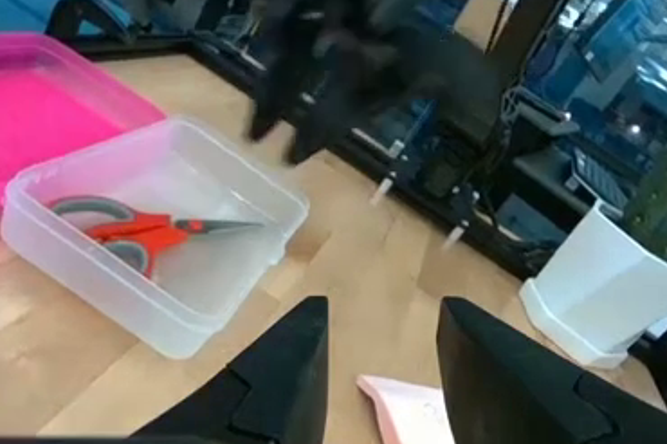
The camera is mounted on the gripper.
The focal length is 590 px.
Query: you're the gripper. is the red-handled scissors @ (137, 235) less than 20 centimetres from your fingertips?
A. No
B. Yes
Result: A
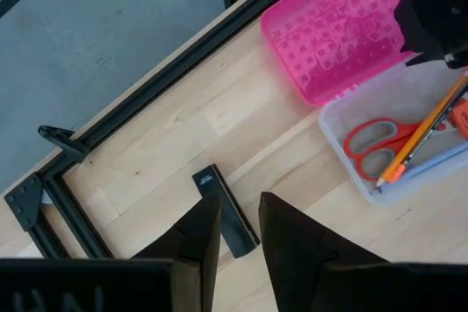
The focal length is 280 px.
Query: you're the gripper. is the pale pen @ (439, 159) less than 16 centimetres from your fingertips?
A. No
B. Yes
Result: A
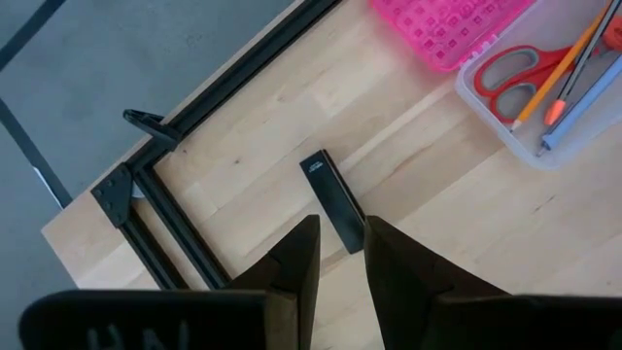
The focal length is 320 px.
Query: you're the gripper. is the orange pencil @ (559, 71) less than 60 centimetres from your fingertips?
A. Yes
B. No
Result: A
